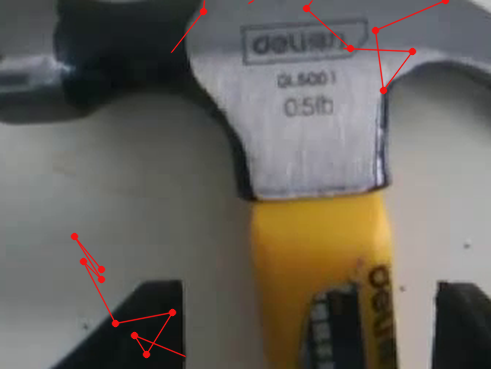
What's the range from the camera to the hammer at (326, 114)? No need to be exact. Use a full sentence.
Relative to the camera, the hammer at (326, 114) sits at a depth of 0.11 m.
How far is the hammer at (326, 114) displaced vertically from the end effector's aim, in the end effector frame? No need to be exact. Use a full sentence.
Viewed through the wrist-mounted camera, the hammer at (326, 114) is displaced vertically from the gripper's boresight by 0.04 m up.
